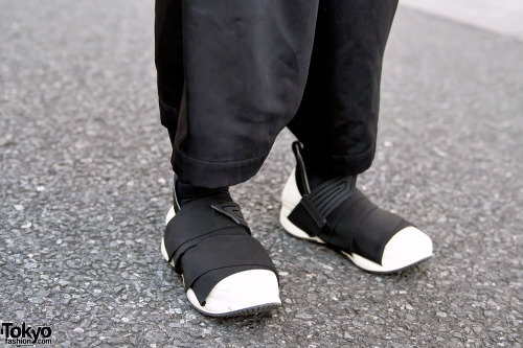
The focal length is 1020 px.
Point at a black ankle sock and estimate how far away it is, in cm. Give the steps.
Pixel: (194, 191)
Endpoints: (176, 192), (228, 189)
Span in pixels = sqrt((228 - 176)**2 + (192 - 189)**2) = 52 px
Actual span ~ 7.0 cm
Depth = focal length * actual span / span in pixels = 1020 * 7.0 / 52 = 137.3 cm
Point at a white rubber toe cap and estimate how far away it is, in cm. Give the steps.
Pixel: (241, 293)
Endpoints: (191, 303), (277, 283)
Span in pixels = sqrt((277 - 191)**2 + (303 - 283)**2) = 88 px
Actual span ~ 10.9 cm
Depth = focal length * actual span / span in pixels = 1020 * 10.9 / 88 = 126.3 cm
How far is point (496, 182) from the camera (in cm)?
182.2
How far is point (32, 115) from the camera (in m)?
1.878
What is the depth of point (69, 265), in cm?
137.0
